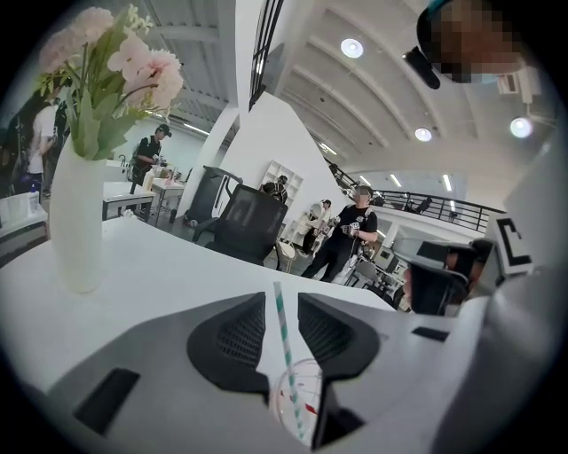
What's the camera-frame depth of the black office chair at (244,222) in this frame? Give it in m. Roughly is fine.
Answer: 1.0
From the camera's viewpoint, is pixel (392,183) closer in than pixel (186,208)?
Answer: No.
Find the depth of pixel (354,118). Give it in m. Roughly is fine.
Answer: 4.9
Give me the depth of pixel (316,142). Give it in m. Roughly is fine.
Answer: 7.7
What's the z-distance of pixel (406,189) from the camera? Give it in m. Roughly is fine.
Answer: 6.7
